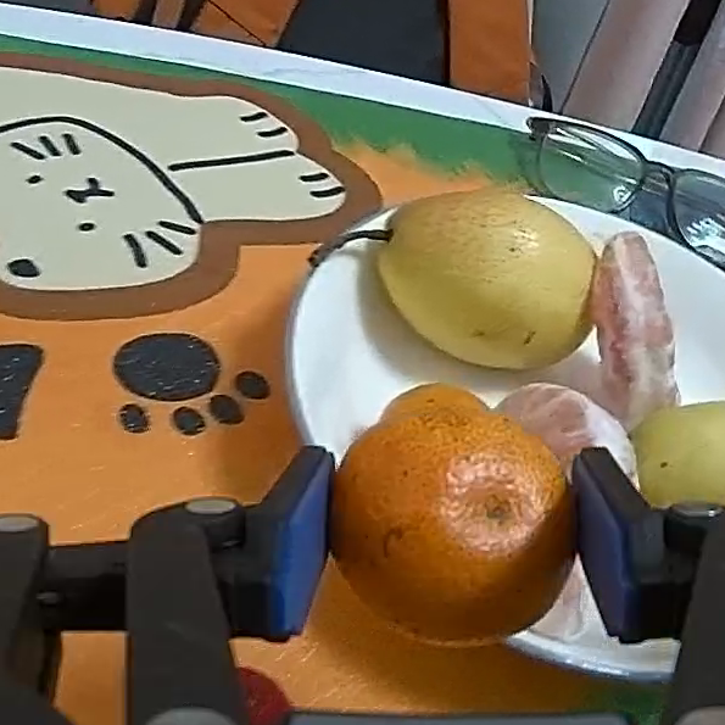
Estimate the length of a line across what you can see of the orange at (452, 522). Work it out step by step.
True size: about 3.7 cm
Endpoints: (445, 643), (459, 413)
Size in pixels = sqrt((459 - 445)^2 + (643 - 413)^2) = 230 px
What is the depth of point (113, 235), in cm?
33.9
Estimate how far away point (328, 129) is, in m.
0.439
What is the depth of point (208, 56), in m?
0.463
